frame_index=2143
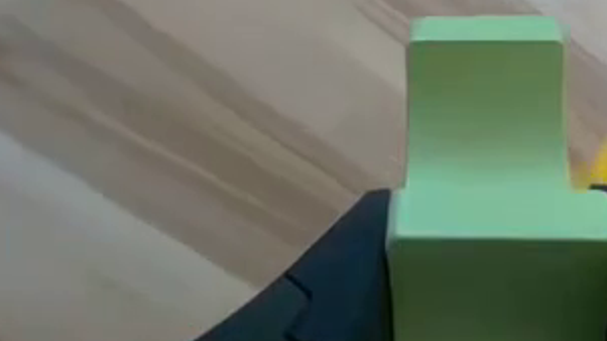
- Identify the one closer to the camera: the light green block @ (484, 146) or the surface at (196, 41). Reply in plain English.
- The light green block @ (484, 146) is nearer the lens.
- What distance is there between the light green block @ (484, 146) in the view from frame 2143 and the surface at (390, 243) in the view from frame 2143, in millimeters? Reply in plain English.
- Somewhere around 29 millimetres.
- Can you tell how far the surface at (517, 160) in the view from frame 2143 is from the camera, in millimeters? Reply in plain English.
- I'd estimate 107 millimetres.
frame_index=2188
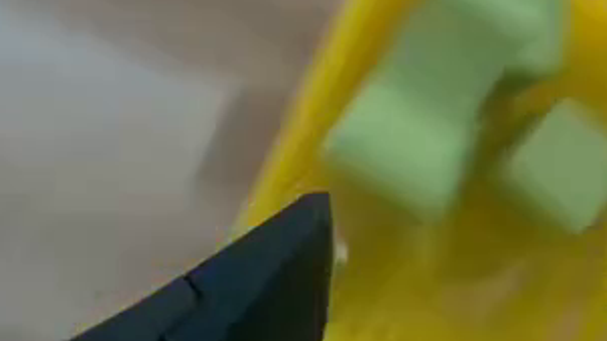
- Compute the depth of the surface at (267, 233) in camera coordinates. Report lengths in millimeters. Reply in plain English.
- About 93 millimetres from the camera.
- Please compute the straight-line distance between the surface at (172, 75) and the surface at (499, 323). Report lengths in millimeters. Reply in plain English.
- Around 132 millimetres.
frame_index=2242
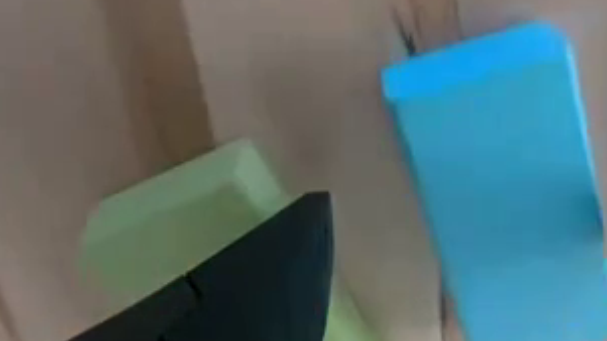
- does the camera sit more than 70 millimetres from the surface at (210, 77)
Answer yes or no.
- yes
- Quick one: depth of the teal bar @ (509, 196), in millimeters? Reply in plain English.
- The teal bar @ (509, 196) sits about 109 millimetres away.
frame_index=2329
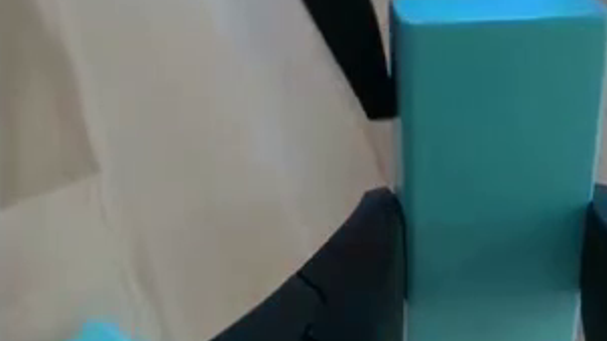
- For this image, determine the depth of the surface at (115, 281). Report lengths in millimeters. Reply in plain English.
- Somewhere near 221 millimetres.
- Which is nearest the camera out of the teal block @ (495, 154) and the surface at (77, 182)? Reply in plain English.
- The teal block @ (495, 154), by the look of it.
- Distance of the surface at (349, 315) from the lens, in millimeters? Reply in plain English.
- The surface at (349, 315) sits about 68 millimetres away.
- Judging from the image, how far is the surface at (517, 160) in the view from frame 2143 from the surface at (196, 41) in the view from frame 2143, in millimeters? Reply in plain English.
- roughly 146 millimetres
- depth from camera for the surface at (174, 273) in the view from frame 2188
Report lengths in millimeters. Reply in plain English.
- Maybe 212 millimetres.
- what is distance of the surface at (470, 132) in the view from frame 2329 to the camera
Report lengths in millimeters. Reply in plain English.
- Around 93 millimetres.
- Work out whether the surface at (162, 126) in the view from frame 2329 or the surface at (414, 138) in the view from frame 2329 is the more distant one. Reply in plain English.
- I'd go with the surface at (162, 126) in the view from frame 2329.
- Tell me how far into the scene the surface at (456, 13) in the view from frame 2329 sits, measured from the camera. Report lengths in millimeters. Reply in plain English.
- 88 millimetres from the camera.
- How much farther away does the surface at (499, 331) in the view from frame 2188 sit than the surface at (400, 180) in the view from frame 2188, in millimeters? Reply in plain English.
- 52 millimetres more distance.
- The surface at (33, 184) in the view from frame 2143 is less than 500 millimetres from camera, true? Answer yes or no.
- yes
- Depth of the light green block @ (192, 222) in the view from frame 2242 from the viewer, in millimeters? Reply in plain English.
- Somewhere near 114 millimetres.
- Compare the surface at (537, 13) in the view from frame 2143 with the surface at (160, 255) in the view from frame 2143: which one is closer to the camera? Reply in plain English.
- The surface at (160, 255) in the view from frame 2143 is closer to the camera.
